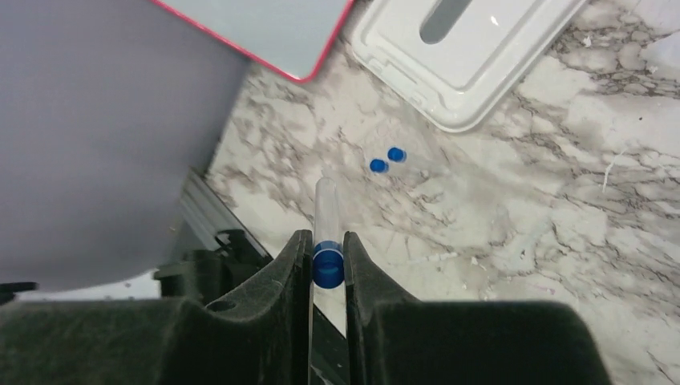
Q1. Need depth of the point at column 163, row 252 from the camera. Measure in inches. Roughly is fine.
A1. 30 inches

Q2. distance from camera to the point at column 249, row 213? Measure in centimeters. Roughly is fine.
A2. 57 centimeters

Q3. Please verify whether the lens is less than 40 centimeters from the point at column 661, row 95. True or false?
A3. true

